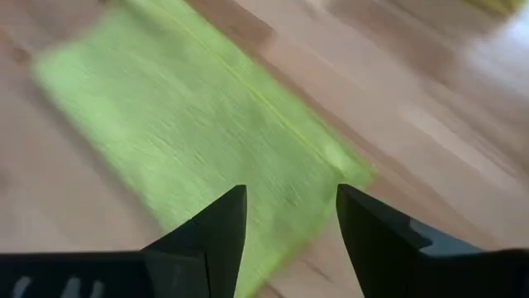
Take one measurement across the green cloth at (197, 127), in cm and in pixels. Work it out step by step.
Real size ≈ 15.7 cm
Edges: (137, 192), (256, 65)
Apparent size = √((256 − 137)² + (192 − 65)²) = 174 px
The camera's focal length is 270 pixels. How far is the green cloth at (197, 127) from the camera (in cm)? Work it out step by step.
Depth = focal length × real size / apparent size = 270 × 15.7 / 174 = 24.4 cm
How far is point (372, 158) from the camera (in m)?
0.225
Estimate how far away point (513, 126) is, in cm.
22.1
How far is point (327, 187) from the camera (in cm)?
22.3
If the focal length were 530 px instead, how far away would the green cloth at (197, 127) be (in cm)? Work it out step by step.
Depth = focal length × real size / apparent size = 530 × 15.7 / 174 = 47.8 cm
